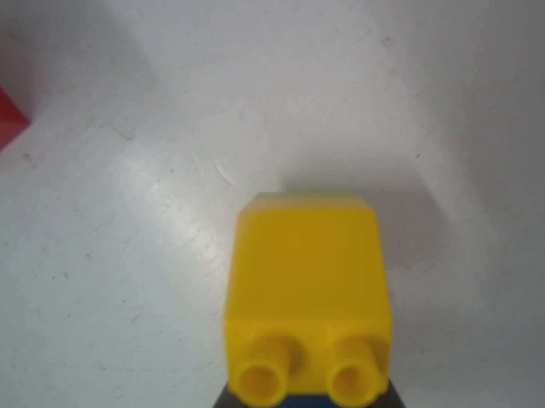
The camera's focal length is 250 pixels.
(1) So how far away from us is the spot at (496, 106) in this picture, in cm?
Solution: The camera is 7.7 cm from the spot at (496, 106).
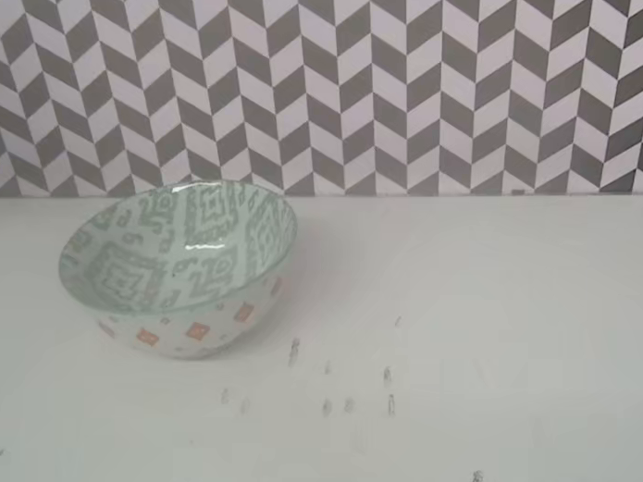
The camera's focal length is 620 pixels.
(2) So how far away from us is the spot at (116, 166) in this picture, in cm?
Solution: The camera is 44.6 cm from the spot at (116, 166).
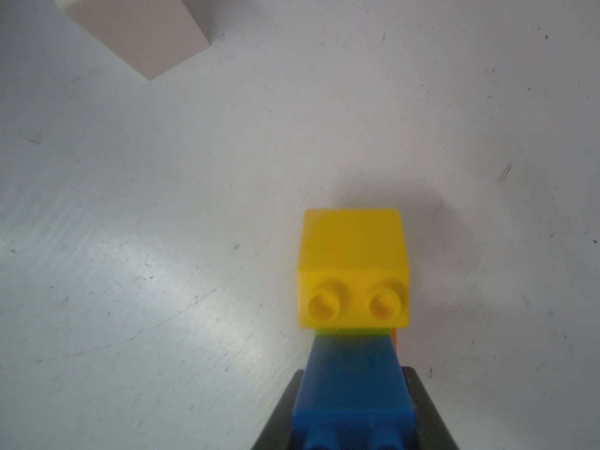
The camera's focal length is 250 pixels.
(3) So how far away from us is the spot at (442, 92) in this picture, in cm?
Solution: The camera is 11.7 cm from the spot at (442, 92).
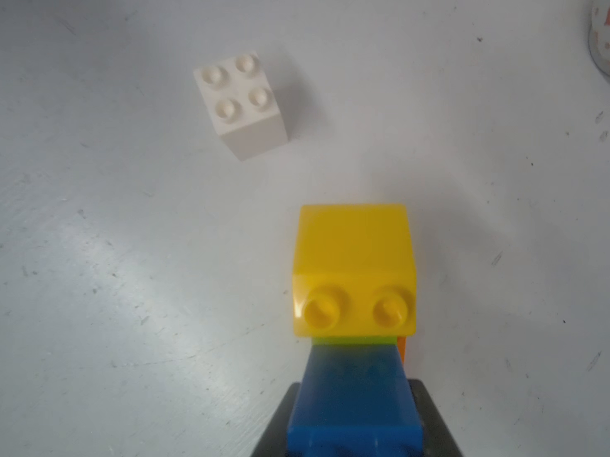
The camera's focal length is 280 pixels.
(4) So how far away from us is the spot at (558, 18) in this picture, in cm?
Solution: The camera is 18.1 cm from the spot at (558, 18).
